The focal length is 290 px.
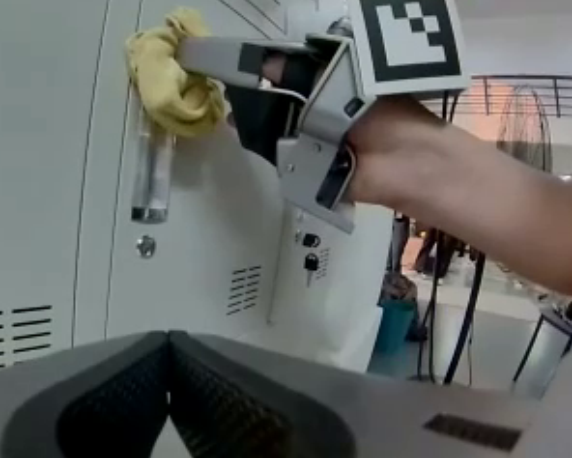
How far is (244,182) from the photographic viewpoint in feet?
1.18

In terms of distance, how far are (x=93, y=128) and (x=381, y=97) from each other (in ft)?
0.65

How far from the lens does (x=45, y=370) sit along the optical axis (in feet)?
0.20

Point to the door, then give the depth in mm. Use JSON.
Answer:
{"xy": [194, 165], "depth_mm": 277}

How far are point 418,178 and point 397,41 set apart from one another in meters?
0.08

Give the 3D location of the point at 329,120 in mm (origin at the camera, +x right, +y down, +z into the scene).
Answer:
(28, -63, 176)

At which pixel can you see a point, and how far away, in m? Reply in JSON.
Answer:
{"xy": [167, 350], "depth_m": 0.096}

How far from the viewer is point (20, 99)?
119 mm

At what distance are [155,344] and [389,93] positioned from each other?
170 millimetres

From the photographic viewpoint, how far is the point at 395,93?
16.6cm

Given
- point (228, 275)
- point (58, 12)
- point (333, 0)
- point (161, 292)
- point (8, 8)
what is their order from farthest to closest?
point (333, 0)
point (228, 275)
point (161, 292)
point (58, 12)
point (8, 8)

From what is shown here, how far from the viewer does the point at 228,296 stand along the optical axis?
371 mm

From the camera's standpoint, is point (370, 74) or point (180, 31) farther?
point (180, 31)

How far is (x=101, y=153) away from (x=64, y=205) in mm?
50

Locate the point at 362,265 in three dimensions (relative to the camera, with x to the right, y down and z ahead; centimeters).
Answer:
(22.7, 10.8, 93.1)

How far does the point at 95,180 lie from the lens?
0.596ft

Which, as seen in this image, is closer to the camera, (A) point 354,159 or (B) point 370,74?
(B) point 370,74

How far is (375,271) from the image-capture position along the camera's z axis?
1.12 meters

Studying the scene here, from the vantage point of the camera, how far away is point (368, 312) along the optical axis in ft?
3.66

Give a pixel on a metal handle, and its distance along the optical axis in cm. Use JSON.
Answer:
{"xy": [151, 176], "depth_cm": 23.0}
